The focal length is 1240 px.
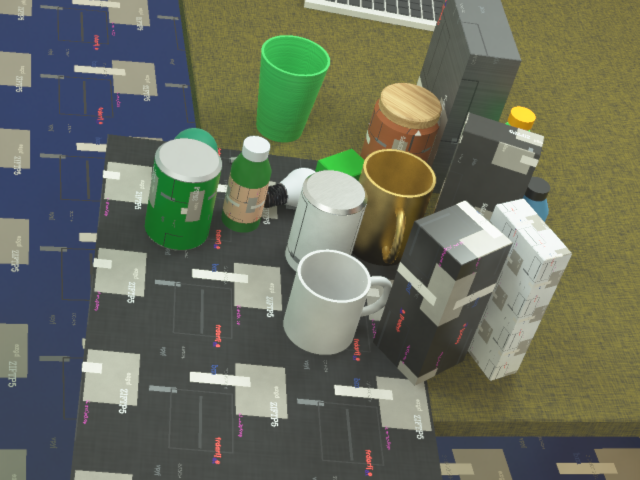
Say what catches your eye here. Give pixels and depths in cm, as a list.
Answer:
- box (467, 71): 146.1 cm

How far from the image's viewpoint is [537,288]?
1.273 meters

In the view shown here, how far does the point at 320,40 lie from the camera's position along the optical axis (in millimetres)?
1796

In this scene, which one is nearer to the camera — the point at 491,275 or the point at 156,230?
the point at 491,275

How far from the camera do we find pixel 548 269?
125.8 centimetres

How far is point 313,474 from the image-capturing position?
1219mm

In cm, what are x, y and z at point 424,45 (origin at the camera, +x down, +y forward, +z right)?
(-28.9, 184.5, 15.5)

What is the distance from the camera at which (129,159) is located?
1.512m

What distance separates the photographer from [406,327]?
1.313 meters

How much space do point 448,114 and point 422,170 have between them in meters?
0.096

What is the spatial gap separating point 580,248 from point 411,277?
37.1 cm

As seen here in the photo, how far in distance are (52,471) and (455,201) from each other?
111.4cm

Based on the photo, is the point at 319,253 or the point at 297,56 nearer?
the point at 319,253

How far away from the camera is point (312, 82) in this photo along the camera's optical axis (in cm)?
153.2

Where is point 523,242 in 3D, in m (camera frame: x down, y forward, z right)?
(0.003, 1.265, 0.207)

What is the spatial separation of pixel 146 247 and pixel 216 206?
0.381 ft

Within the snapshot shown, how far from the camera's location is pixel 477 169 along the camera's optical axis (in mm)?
1384

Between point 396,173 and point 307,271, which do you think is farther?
point 396,173
